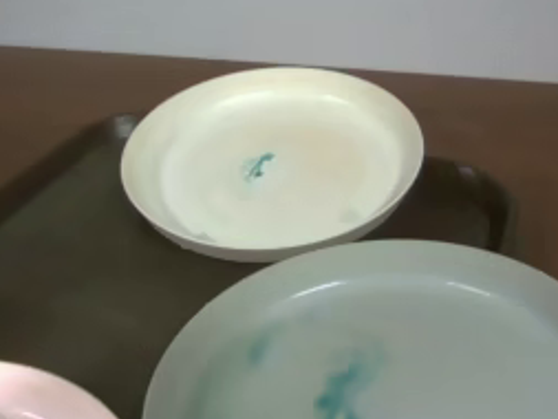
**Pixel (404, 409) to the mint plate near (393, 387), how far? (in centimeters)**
1.2 centimeters.

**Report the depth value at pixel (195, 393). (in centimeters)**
32.7 centimeters.

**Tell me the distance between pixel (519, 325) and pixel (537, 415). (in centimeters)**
4.8 centimeters.

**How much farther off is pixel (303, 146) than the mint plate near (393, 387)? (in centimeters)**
15.3 centimeters.

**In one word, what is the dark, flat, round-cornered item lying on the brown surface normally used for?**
Carrying

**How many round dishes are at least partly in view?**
Three dishes

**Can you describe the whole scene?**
A dark tray lies on a brown wooden-looking surface in front of a pale wall. A cream dish with a teal mark sits towards the back, and a larger pale grey-green dish with blurry teal marks is in the lower right foreground. The edge of a pink dish peeks in at the bottom left corner.

